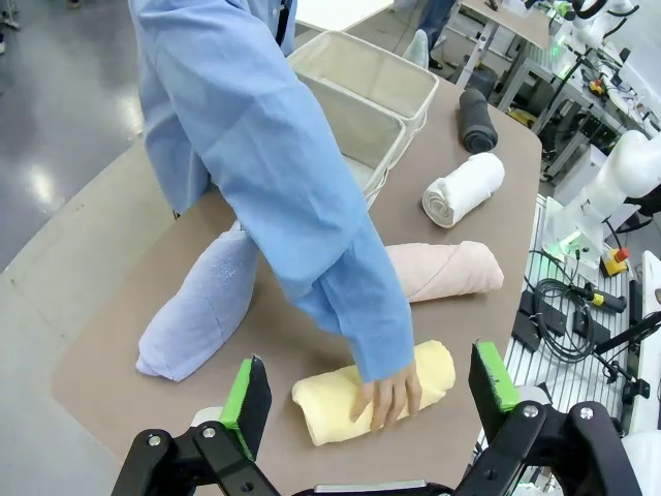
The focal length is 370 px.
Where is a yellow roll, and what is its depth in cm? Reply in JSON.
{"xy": [324, 397], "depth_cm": 42.7}
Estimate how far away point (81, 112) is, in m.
1.843
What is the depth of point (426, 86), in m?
0.762
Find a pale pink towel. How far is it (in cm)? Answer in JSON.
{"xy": [432, 271], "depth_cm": 55.4}
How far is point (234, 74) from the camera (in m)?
0.305
